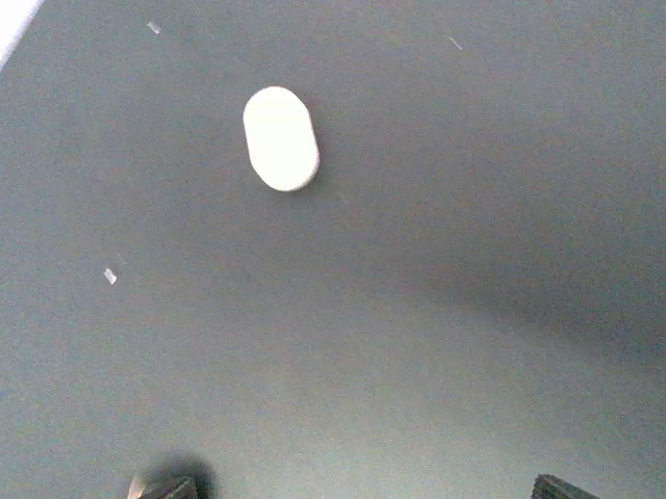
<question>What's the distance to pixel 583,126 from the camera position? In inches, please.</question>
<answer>approx. 9.2 inches</answer>
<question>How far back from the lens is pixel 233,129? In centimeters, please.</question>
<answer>approx. 32.2 centimeters</answer>
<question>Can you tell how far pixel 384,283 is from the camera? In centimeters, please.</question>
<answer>approx. 24.6 centimeters</answer>
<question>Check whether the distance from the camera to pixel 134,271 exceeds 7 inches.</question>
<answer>yes</answer>
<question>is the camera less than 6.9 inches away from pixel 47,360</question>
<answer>no</answer>
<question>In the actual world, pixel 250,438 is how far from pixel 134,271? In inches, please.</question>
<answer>approx. 5.6 inches</answer>
